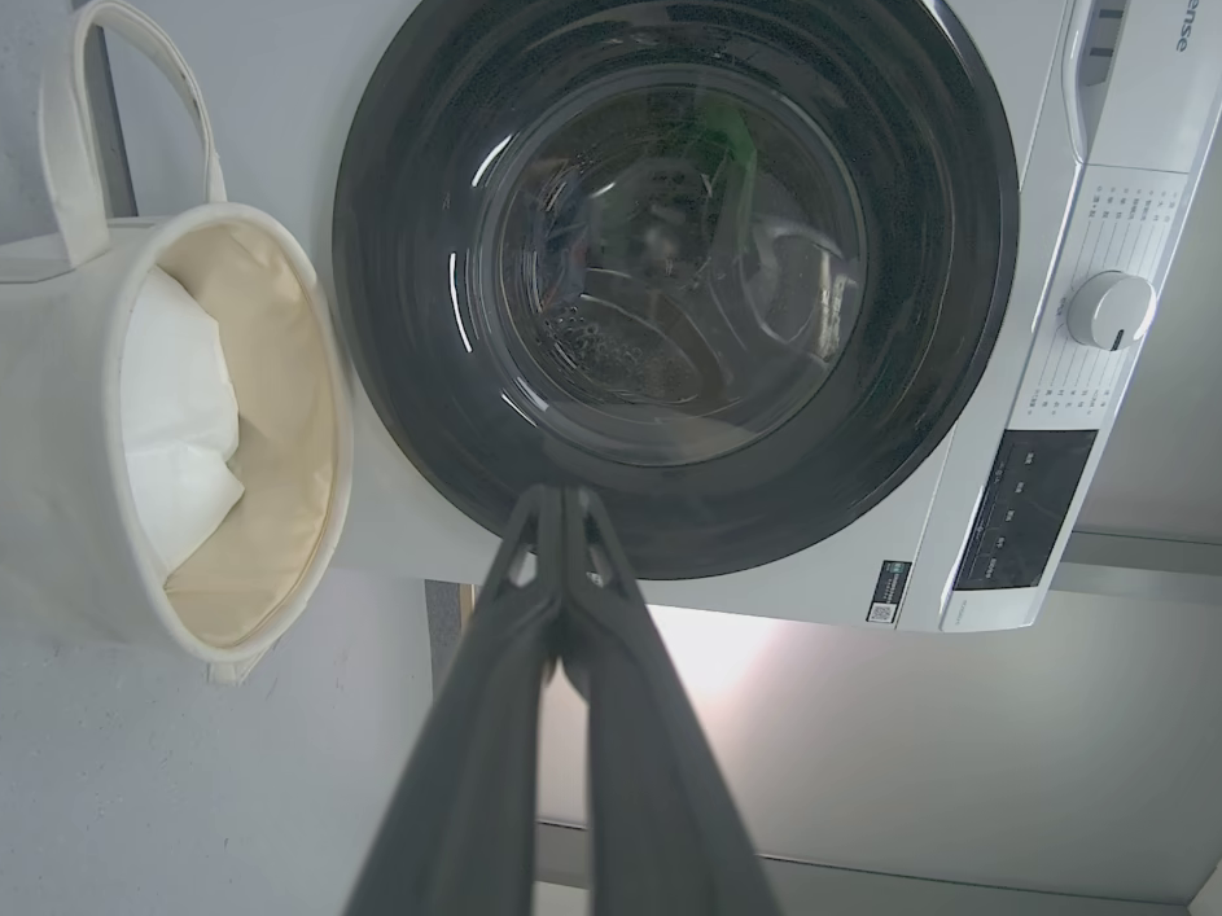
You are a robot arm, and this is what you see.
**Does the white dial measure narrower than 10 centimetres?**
yep

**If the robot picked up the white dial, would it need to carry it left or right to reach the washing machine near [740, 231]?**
left

